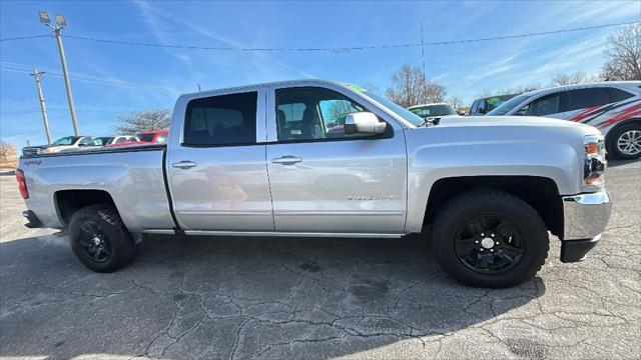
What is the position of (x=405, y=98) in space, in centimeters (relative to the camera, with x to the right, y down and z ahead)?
(1196, -1153, 4584)

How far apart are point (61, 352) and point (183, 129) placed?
2071 millimetres

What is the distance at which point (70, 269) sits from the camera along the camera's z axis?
388cm

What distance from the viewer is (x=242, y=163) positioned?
2998 millimetres

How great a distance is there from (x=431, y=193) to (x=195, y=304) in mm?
2286

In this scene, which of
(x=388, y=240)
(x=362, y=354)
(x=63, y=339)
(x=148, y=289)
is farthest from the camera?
(x=388, y=240)

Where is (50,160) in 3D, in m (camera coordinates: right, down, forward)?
(-3.00, -0.22, 3.61)

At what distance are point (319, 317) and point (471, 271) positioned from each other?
1.32 meters

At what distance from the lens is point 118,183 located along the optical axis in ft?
11.0

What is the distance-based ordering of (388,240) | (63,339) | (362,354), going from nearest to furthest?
(362,354) < (63,339) < (388,240)

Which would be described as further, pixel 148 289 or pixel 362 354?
pixel 148 289

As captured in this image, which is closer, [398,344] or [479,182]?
[398,344]

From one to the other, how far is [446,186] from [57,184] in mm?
4016

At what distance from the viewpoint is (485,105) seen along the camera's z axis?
13742 millimetres

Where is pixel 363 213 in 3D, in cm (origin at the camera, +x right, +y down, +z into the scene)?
(37, 29, 283)

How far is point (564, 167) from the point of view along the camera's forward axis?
2.38 m

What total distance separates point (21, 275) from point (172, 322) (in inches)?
103

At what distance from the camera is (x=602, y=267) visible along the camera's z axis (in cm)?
291

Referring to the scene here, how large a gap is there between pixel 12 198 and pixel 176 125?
9.31 meters

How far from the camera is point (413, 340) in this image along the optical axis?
222 cm

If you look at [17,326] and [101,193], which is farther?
[101,193]

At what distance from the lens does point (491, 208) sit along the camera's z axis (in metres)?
2.56

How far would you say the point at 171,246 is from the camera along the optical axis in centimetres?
436
